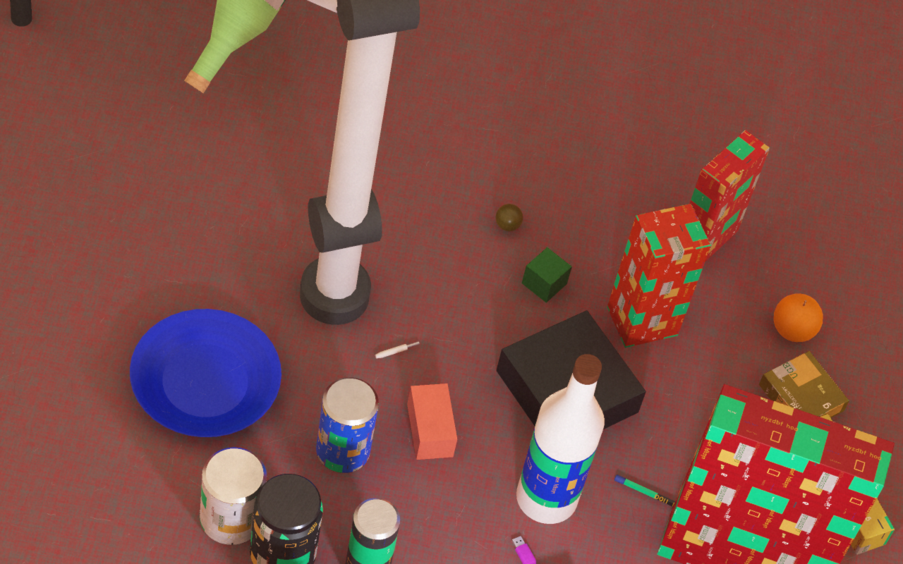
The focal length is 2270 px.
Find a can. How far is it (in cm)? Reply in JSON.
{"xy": [231, 494], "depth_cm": 259.4}
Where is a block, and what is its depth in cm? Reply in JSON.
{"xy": [546, 274], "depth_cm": 290.2}
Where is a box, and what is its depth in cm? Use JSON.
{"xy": [774, 486], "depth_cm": 254.2}
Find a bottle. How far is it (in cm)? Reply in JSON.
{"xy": [562, 447], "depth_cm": 259.8}
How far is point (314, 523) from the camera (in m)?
2.58
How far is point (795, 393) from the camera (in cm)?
286.3
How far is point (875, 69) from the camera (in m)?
3.22
